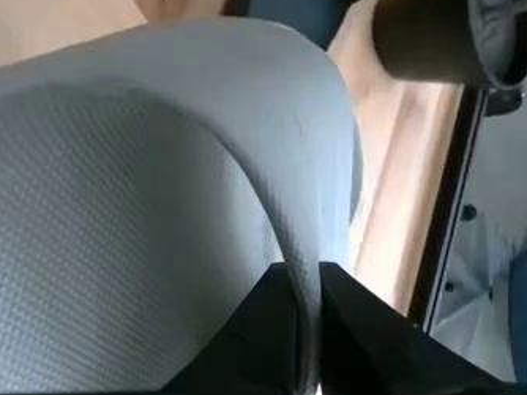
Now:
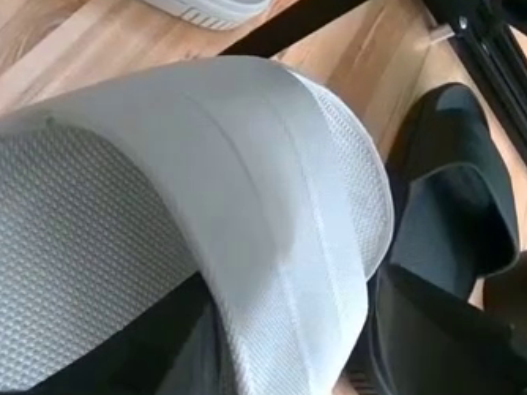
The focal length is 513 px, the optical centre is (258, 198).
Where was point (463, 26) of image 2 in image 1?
out of view
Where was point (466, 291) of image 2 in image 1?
[338, 13]
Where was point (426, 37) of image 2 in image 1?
out of view
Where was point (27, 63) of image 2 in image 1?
out of view
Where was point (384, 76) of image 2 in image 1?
out of view
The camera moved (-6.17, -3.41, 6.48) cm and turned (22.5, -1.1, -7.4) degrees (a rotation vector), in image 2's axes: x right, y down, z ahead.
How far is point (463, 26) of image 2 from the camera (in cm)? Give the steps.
Match in image 1: out of view, so can't triangulate
Estimated depth ≈ 40.4 cm
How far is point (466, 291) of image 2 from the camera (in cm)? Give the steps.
Match in image 1: (338, 13)
Lens distortion: small
Corrected for the turn = (338, 13) rotated by (-22.5, 1.1, 7.4) degrees = (353, 233)
Parallax in x = 353 - 466 = -113 px
Pixels from centre = 353 - 258 = 95 px
Depth = (focal length * move right - pixels from centre * move ahead) / parallax = (513 * (-6.17) - 95 * 6.48) / (-113) = (-3165.21 - 615.6) / (-113) = -3780.81 / (-113) = 33.5 cm
